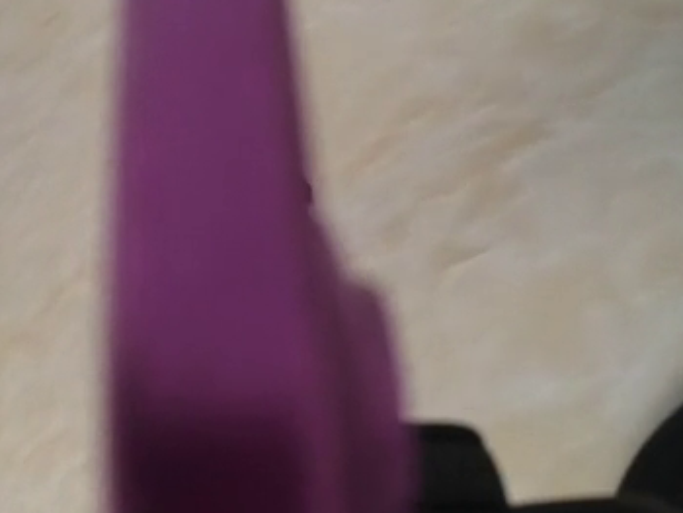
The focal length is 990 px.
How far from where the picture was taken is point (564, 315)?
32.5 centimetres

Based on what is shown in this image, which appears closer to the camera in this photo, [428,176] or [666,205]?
[666,205]

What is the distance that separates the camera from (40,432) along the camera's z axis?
1.380ft

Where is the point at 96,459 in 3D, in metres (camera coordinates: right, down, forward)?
(-0.101, 0.084, 0.398)

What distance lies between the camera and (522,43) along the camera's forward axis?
360mm

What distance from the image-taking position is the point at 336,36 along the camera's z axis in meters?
0.402

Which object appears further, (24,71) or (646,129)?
(24,71)

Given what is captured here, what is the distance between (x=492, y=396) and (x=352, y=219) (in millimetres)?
89

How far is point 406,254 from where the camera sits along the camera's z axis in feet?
1.179

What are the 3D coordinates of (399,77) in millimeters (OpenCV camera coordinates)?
(22, -69, 381)

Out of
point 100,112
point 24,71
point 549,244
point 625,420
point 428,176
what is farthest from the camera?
point 24,71

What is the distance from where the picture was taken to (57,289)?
439 millimetres

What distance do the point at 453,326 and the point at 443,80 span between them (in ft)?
0.310

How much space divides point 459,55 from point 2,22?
0.276m

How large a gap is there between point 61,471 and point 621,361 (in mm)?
237

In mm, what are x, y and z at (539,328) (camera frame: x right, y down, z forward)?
(65, 24, 328)

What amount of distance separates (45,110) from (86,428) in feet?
0.547

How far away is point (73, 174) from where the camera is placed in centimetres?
45.4

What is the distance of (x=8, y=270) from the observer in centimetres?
45.9

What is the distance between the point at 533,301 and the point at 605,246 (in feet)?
0.098

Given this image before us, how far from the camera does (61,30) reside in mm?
489

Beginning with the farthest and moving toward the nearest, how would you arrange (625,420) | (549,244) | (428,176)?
(428,176)
(549,244)
(625,420)

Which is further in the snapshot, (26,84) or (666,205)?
(26,84)
